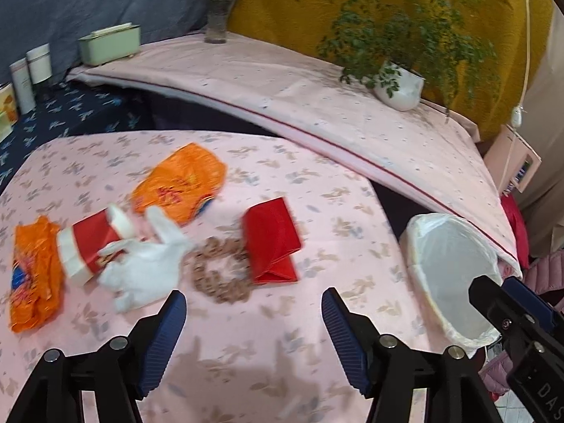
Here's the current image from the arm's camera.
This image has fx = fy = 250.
Is a small rightward camera yaw a good way to centre the orange wrapper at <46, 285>?

no

Suppose each object is pasted where the other one was. Is the brown scrunchie now to the left or right of the orange wrapper?

left

If objects are stored in an array ordered by image column, with index 0 at the left, which gets index 0: the potted plant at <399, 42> or the red packet at <270, 234>?

the red packet

Suppose the robot is aiming for the brown scrunchie but is positioned above the potted plant by mistake. To fix this, should it move right or left?

left

